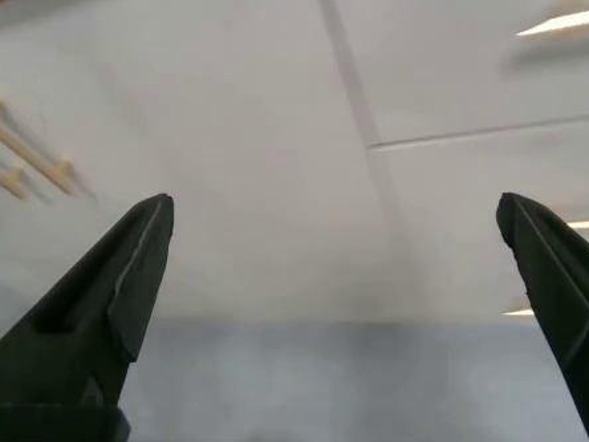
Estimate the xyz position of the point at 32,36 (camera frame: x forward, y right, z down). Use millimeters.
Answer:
(356, -214, -151)

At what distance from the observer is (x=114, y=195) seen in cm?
53.8

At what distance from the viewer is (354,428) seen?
760 millimetres

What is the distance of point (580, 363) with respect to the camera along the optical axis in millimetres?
91

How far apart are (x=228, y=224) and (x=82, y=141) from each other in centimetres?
19.0

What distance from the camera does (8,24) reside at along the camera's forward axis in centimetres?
34.9

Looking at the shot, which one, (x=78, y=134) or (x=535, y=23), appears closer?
(x=535, y=23)

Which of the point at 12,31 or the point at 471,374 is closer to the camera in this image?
the point at 12,31

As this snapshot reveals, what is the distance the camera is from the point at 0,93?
0.417 m

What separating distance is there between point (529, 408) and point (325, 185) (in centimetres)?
51.3

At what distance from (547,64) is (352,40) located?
14.1 cm

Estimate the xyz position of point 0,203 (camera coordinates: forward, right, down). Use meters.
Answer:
(0.601, -0.403, -0.024)

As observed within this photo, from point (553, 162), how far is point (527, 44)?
0.422 ft

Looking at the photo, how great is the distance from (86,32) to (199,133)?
0.408 feet

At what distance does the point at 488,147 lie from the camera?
374 mm

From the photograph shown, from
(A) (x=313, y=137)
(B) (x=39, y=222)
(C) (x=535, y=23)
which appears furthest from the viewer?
(B) (x=39, y=222)

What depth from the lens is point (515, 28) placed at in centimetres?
28.6

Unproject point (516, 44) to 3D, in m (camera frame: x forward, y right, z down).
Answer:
(0.295, 0.155, -0.124)

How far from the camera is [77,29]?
34.2 cm

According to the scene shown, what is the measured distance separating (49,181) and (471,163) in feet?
1.577

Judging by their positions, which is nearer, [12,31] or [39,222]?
[12,31]

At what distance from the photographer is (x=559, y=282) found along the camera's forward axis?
3.79 inches

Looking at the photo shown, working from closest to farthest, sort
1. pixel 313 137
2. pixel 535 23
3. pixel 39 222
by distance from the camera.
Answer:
pixel 535 23 < pixel 313 137 < pixel 39 222
